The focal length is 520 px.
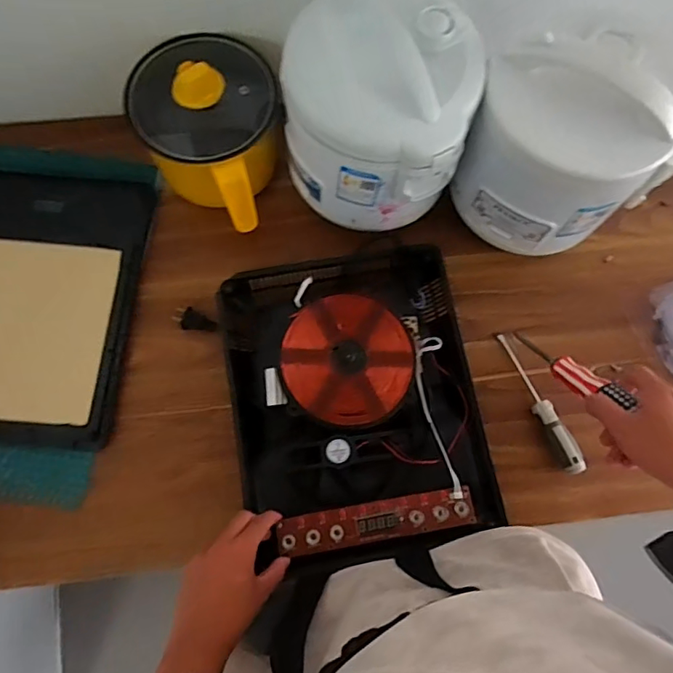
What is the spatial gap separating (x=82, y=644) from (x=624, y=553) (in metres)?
1.259

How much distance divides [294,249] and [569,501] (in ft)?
1.495

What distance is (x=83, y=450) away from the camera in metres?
0.602

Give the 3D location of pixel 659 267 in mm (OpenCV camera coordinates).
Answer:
(426, -91, 686)

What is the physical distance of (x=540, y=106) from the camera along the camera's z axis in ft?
1.713

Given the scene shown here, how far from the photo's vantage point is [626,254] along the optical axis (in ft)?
2.264

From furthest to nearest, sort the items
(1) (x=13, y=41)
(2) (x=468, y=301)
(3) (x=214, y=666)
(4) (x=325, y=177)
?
(1) (x=13, y=41) > (2) (x=468, y=301) > (4) (x=325, y=177) > (3) (x=214, y=666)

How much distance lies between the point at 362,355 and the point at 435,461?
14.1 cm

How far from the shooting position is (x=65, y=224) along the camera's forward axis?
0.676m

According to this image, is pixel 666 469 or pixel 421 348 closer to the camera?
pixel 666 469

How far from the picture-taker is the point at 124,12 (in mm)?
979

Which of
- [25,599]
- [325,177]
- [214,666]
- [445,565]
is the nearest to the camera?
[214,666]

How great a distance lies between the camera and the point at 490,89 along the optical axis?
0.528m

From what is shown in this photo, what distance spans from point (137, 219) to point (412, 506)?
0.496 m

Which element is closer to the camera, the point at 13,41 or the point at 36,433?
the point at 36,433

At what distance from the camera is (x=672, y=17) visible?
134.0 centimetres

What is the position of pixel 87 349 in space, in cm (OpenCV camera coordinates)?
(-29.8, 1.6, 62.4)

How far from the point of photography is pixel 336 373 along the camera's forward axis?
586 millimetres

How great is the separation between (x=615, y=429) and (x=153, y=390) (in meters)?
0.485

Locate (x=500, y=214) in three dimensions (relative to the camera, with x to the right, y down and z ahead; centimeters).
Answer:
(19.0, -14.2, 60.4)

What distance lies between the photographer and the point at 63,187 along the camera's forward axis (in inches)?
27.42

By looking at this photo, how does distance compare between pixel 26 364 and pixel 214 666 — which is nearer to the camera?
pixel 214 666

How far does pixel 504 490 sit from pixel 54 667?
1.148 meters
